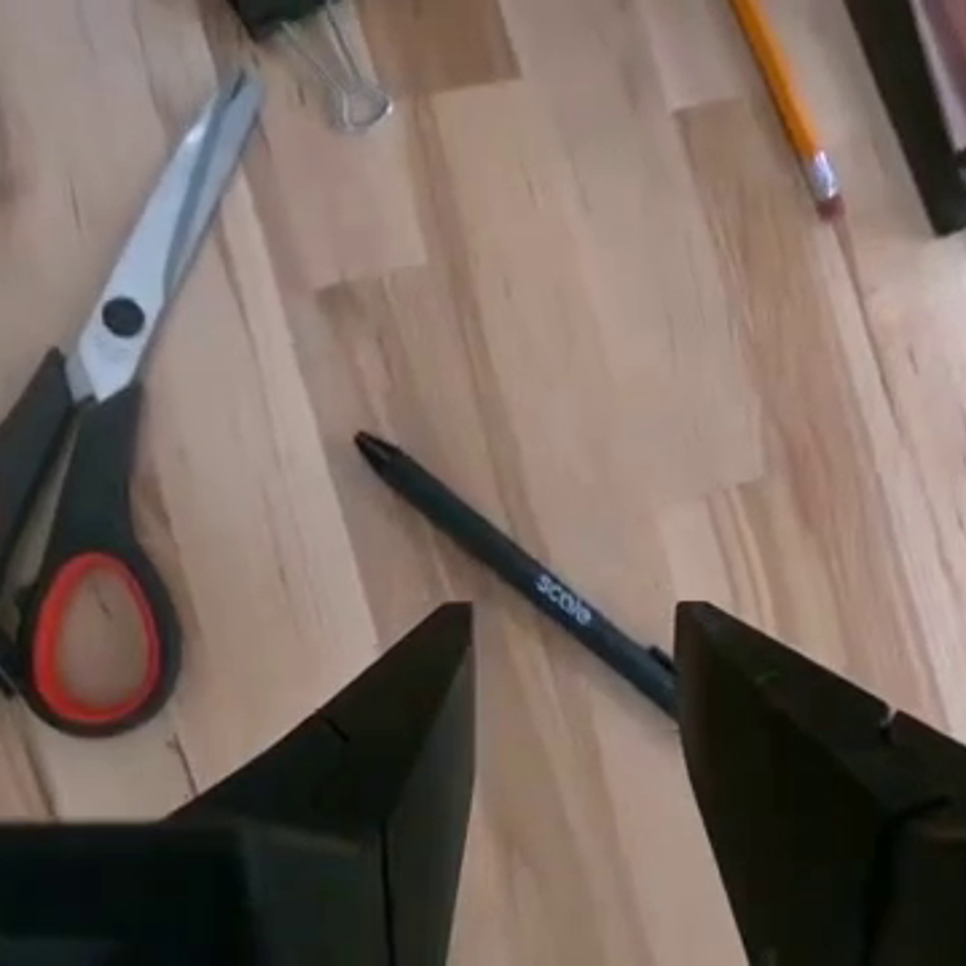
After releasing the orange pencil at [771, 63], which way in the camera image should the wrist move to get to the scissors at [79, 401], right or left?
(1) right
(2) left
(2) left
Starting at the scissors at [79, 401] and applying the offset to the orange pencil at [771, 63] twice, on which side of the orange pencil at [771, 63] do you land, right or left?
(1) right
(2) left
(1) right
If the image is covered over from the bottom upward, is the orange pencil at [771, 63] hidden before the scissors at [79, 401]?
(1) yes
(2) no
(2) no
